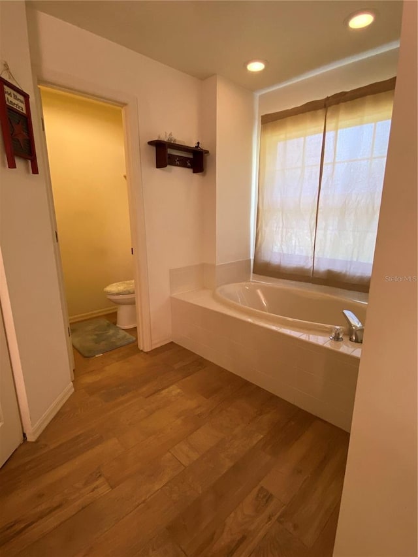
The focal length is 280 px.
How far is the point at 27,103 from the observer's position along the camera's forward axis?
4.74 feet

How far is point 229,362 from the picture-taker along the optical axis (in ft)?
7.16

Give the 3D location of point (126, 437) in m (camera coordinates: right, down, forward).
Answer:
(-0.46, 0.89, 1.54)

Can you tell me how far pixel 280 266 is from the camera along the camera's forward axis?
2754mm

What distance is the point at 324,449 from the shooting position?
145 centimetres

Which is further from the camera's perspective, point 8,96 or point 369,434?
point 8,96

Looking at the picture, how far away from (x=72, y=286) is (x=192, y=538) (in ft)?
9.13

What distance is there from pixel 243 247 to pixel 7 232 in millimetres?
2100

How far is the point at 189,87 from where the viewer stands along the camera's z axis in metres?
2.41

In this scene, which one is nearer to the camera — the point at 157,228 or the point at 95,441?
the point at 95,441

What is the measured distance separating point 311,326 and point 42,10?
252 cm

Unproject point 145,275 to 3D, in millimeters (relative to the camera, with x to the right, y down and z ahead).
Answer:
(-550, -28, 2387)

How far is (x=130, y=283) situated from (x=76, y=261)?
734mm

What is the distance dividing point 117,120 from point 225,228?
1.92 metres

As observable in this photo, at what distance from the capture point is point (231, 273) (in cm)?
286

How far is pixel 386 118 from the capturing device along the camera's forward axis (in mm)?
1949

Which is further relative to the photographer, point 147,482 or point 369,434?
point 147,482

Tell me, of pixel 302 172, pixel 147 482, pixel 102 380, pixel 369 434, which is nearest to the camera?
pixel 369 434

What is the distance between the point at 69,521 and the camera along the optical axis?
3.67 ft

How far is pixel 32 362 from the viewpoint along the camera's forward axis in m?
1.53

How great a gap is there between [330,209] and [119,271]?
2.58 meters

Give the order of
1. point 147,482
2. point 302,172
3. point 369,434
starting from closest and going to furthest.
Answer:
point 369,434 → point 147,482 → point 302,172

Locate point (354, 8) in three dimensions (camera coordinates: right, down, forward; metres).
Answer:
(0.83, -1.54, 1.57)
